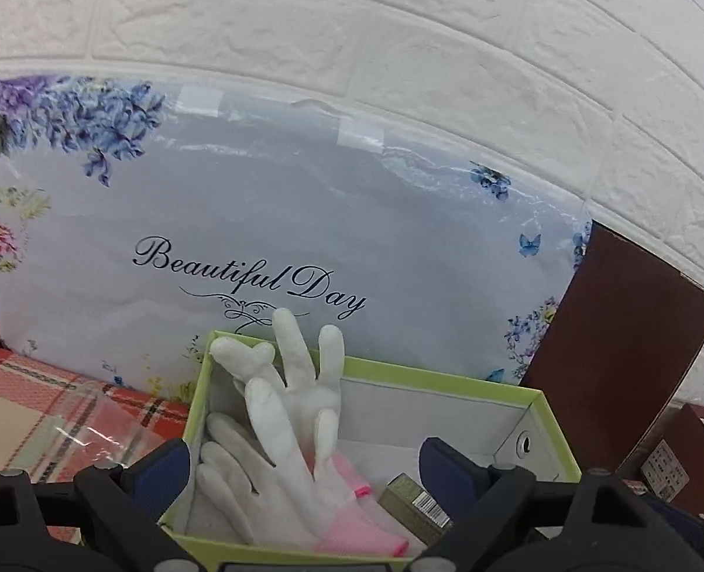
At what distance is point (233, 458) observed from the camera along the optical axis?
0.282 meters

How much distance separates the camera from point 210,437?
29.6 centimetres

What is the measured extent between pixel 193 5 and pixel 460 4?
0.180m

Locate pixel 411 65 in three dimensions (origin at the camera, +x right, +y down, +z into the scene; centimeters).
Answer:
(4.3, -15.0, 26.8)

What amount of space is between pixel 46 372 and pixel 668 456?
0.672m

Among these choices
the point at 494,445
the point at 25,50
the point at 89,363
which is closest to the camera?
the point at 25,50

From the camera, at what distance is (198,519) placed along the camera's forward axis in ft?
0.793

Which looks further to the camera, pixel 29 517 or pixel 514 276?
pixel 514 276

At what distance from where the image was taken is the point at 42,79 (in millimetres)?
236

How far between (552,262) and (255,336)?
0.768 ft

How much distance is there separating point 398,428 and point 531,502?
270 mm

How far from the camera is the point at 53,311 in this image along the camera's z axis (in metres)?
0.306

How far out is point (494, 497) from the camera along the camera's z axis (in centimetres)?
8.2

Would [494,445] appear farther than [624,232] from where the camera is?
Yes

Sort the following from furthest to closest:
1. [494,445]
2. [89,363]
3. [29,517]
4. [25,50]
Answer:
[494,445], [89,363], [25,50], [29,517]

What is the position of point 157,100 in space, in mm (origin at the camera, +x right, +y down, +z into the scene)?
(-123, -126, 247)

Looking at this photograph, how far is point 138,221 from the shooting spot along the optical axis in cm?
27.9

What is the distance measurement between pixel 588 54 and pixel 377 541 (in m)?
0.380

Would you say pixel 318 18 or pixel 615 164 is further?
pixel 615 164

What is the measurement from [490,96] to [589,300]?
6.95 inches

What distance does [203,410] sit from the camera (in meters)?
0.244

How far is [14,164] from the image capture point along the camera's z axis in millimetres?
248

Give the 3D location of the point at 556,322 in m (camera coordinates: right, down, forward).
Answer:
(0.168, 0.026, 0.328)
